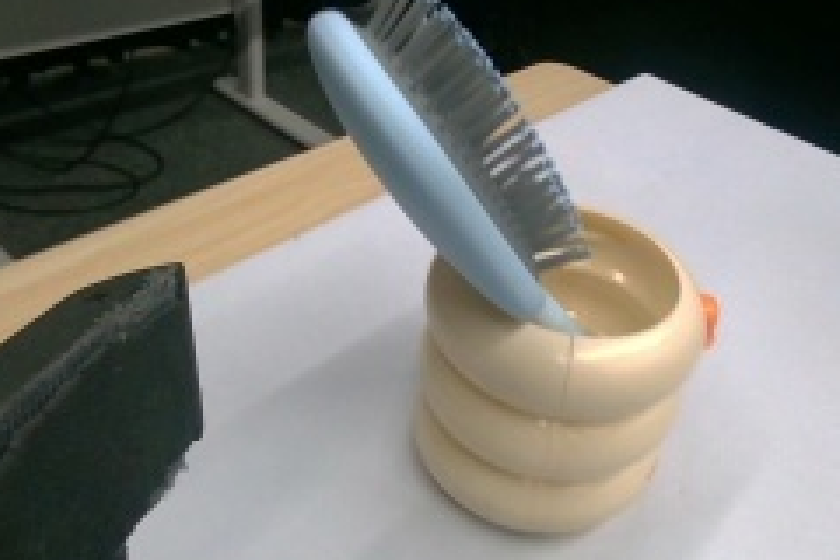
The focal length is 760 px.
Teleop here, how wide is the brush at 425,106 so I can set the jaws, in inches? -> 1.5 in
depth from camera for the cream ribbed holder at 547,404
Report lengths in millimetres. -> 249 mm
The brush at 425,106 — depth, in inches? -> 7.2 in
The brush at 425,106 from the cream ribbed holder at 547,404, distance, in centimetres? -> 11.4 cm
